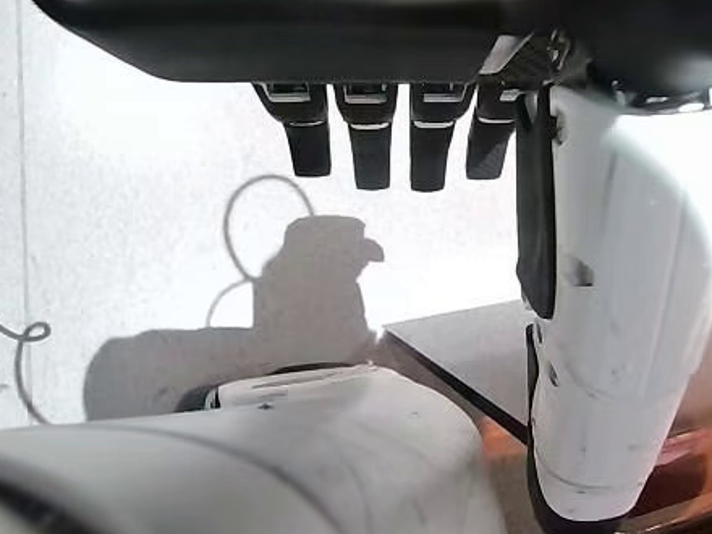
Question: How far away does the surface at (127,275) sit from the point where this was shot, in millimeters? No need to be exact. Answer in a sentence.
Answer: The surface at (127,275) lies at roughly 534 mm from the camera.

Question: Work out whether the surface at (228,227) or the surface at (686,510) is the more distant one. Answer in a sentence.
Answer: Of the surface at (228,227) and the surface at (686,510), the one with the larger depth is the surface at (228,227).

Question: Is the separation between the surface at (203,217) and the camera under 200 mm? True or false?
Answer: false

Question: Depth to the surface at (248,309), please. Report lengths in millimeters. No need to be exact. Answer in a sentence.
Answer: The surface at (248,309) appears at a camera distance of 541 mm.

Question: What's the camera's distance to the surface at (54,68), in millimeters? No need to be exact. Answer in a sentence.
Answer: The range from the camera to the surface at (54,68) is 553 mm.

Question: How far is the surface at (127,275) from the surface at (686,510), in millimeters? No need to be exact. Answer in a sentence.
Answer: From the surface at (127,275) to the surface at (686,510) it is 495 mm.

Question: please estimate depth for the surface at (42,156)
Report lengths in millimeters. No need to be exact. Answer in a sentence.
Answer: The camera sees the surface at (42,156) at a depth of 541 mm.

